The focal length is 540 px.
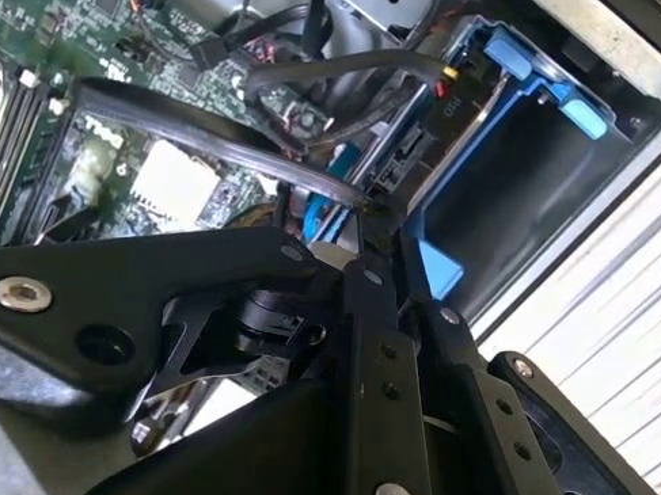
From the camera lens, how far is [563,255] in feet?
0.601

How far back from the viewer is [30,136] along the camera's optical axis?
1.060ft

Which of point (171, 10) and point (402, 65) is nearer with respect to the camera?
point (402, 65)

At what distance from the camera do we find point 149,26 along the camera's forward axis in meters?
0.319

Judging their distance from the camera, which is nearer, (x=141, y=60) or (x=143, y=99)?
(x=143, y=99)

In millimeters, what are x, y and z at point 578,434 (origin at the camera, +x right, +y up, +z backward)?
(46, -35, -95)

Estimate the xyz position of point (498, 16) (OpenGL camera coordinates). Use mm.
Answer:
(54, 74, -170)

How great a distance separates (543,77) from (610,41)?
44mm

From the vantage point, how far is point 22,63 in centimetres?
33.8

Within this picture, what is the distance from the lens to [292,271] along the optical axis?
0.346ft

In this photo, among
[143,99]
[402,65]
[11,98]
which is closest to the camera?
[143,99]

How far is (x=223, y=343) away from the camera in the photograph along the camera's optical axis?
10.3cm

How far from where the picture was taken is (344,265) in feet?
0.403

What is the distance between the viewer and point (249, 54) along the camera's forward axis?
1.024 ft

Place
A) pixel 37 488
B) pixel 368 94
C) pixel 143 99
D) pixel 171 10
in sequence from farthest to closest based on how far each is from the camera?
1. pixel 171 10
2. pixel 368 94
3. pixel 143 99
4. pixel 37 488

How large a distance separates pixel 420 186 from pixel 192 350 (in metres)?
0.123

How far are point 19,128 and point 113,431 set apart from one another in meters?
0.333

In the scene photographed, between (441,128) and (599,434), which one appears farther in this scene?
(441,128)

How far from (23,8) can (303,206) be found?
0.221 metres

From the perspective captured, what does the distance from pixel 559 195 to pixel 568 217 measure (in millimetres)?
24

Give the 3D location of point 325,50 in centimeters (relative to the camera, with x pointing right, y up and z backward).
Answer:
(-0.3, 11.5, -31.9)

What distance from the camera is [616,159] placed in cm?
18.1

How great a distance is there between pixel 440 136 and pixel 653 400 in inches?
12.79
